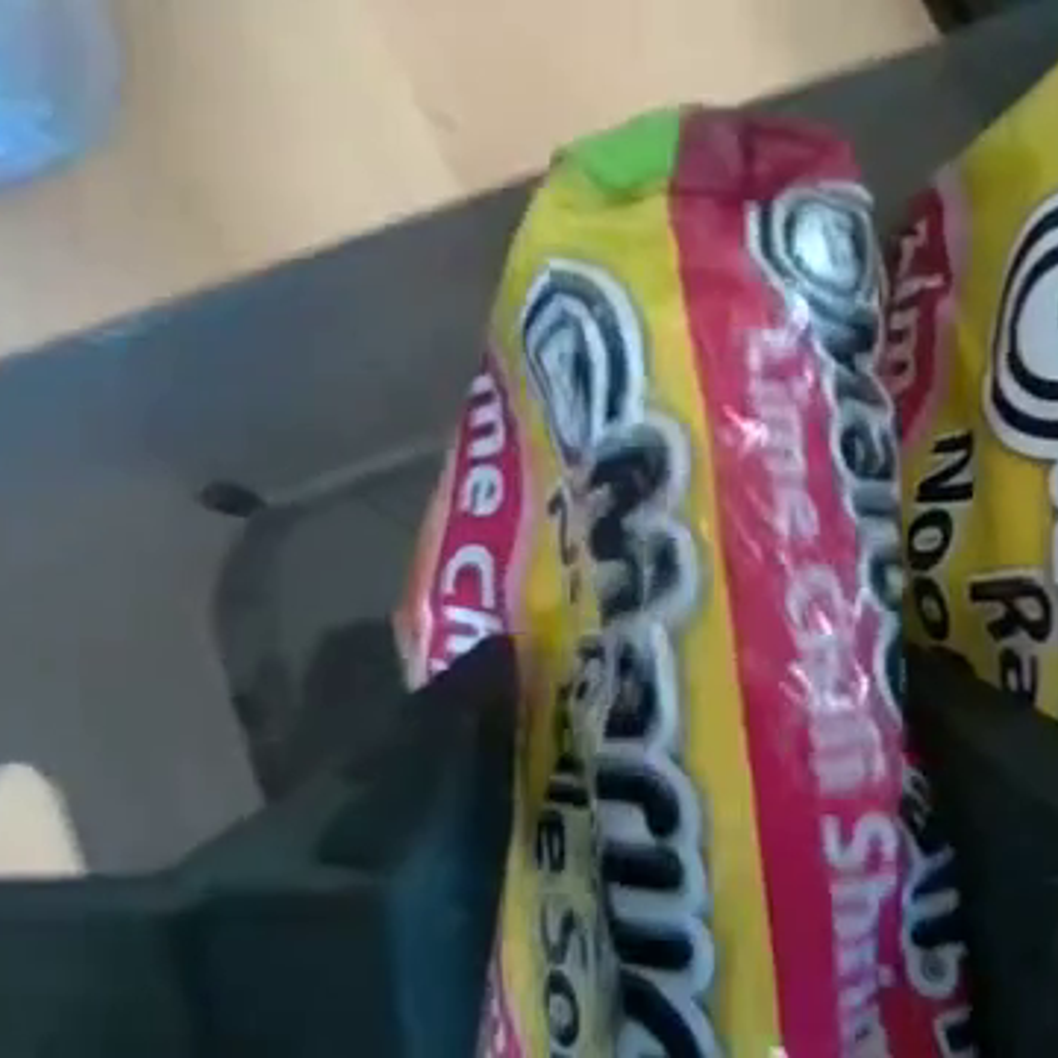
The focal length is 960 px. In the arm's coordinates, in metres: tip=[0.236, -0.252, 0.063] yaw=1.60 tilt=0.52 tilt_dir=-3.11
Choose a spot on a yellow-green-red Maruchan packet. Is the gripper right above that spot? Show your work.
Yellow-green-red Maruchan packet: pixel (662, 533)
Where the gripper would land: (662, 685)
Offset right in the image ≈ -0.003 m
Offset up in the image ≈ 0.012 m
Image right, in the arm's axes = (cos(yaw), sin(yaw)) = (cos(1.60), sin(1.60)) = (-0.029, 1.000)
Image up, in the arm's axes = (-sin(yaw), cos(yaw)) = (-1.000, -0.029)
Move = offset right × image right + offset up × image up = -0.003 × (-0.029, 1.000) + 0.012 × (-1.000, -0.029) = (-0.012, -0.003) m
Target = tip + move = (0.236, -0.252) + (-0.012, -0.003) = (0.224, -0.255) m
Length of the move = √((-0.012)² + (-0.003)²) = 0.012 m
Lined up (within 0.02 m)? 0.012 < 0.02, so yes
